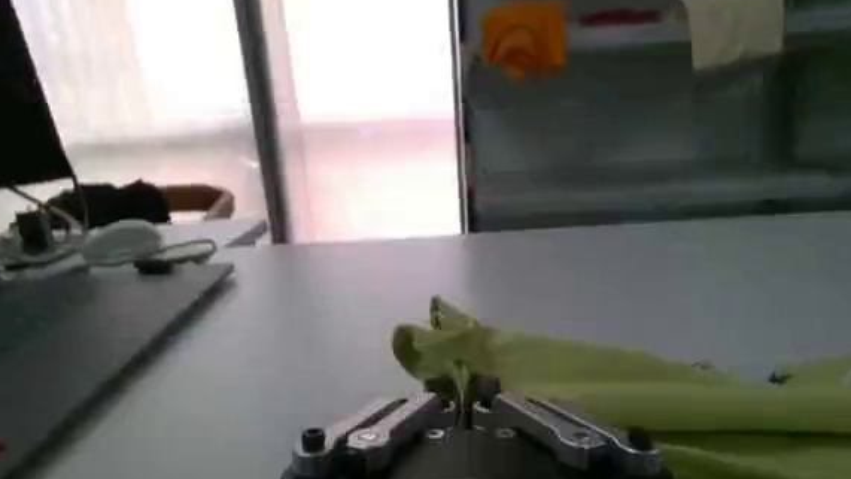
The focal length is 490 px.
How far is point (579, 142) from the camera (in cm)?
147.7
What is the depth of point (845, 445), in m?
0.222
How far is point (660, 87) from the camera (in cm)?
142.4
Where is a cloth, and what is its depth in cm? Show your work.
Pixel: (735, 15)
Endpoints: (691, 31), (782, 18)
Apparent span = sqrt((782 - 691)**2 + (31 - 18)**2) = 92 px
Real span ~ 19.1 cm
Depth = focal length * real span / apparent span = 490 * 19.1 / 92 = 101.7 cm
